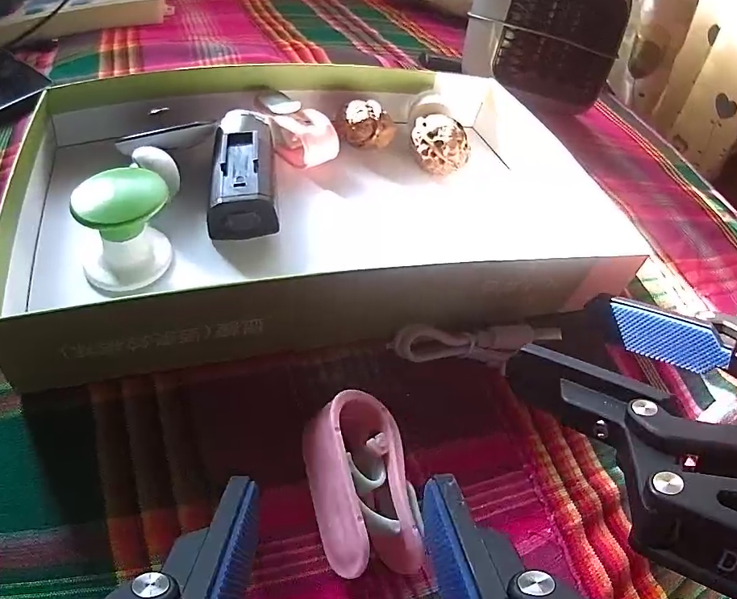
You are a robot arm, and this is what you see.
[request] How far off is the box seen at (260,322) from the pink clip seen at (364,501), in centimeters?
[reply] 5.8 cm
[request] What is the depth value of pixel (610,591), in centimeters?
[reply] 12.4 cm
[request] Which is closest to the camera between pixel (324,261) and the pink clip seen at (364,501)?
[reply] The pink clip seen at (364,501)
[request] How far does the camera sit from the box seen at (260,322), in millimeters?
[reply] 139 mm
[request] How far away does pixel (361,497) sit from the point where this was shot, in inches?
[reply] 4.8 in
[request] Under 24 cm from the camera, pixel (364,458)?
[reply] Yes
